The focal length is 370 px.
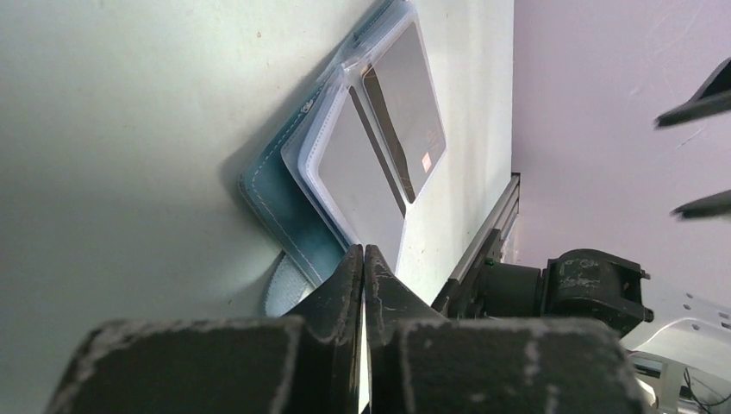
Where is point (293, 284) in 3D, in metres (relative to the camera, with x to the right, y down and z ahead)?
(-0.030, 0.031, 0.153)

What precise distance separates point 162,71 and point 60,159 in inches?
1.33

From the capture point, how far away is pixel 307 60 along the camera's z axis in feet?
0.488

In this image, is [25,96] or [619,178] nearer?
[25,96]

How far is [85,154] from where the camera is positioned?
85 mm

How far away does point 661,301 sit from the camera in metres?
0.333

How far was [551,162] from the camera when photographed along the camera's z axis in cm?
63.9

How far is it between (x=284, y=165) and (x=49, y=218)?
0.067 meters

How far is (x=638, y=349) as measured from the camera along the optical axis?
336 millimetres

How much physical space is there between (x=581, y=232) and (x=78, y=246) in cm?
72.7

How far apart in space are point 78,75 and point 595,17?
65.3 centimetres

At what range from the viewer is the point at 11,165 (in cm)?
7.4

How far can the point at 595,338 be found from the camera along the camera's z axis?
33mm

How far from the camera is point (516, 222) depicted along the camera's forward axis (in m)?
0.677

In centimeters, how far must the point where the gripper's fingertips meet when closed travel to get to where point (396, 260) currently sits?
6.0

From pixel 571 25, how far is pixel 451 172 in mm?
408

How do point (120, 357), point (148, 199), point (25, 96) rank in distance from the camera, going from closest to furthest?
point (120, 357), point (25, 96), point (148, 199)

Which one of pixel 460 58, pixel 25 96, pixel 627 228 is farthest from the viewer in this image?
pixel 627 228

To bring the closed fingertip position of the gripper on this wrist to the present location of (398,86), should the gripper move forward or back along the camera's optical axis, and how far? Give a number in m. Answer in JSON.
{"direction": "forward", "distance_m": 0.039}

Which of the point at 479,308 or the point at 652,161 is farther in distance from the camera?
the point at 652,161

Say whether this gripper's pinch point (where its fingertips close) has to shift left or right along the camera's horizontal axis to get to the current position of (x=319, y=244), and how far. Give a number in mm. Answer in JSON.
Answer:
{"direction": "left", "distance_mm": 18}

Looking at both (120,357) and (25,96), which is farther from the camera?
(25,96)

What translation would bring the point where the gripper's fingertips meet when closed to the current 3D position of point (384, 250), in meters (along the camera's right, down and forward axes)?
(0.011, 0.004, 0.041)

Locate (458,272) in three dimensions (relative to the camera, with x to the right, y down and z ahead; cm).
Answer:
(8.9, 6.3, 36.3)

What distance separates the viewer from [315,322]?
0.246ft

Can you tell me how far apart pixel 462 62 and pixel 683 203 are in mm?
483

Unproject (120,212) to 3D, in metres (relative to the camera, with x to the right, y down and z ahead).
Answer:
(-0.062, 0.001, 0.092)
